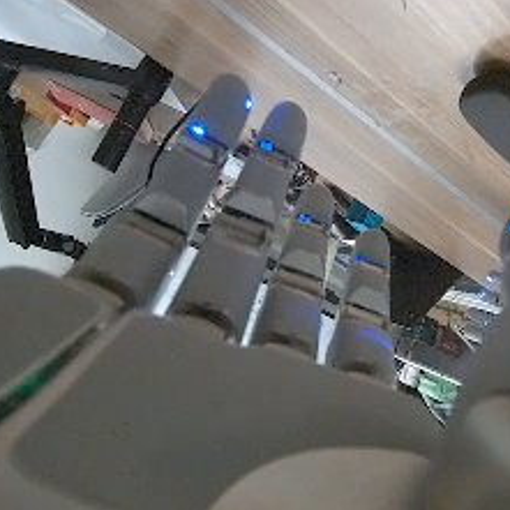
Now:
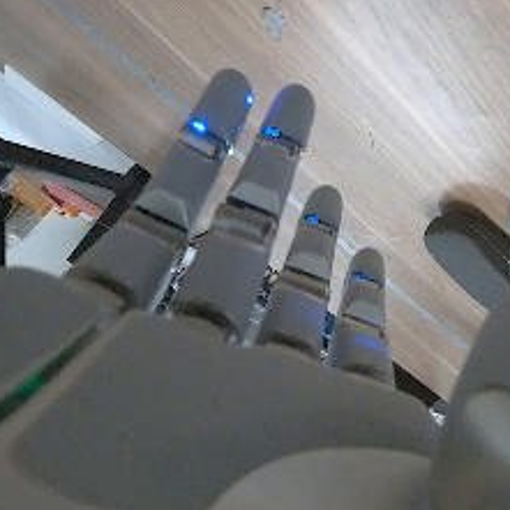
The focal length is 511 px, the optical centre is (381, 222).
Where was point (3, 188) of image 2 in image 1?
[12, 94]
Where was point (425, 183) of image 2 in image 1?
[461, 42]
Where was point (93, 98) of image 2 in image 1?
out of view
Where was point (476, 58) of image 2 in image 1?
out of view
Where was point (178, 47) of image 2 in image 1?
out of view
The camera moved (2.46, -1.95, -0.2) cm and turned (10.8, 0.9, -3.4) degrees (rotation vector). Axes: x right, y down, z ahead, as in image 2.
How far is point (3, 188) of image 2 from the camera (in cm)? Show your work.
Same point in image 1: (12, 94)
Lens distortion: small, but non-square pixels can throw off triangulation
Depth: about 82.8 cm
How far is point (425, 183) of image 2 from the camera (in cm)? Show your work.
Same point in image 1: (461, 42)
Lens distortion: small, but non-square pixels can throw off triangulation
Depth: about 41.7 cm
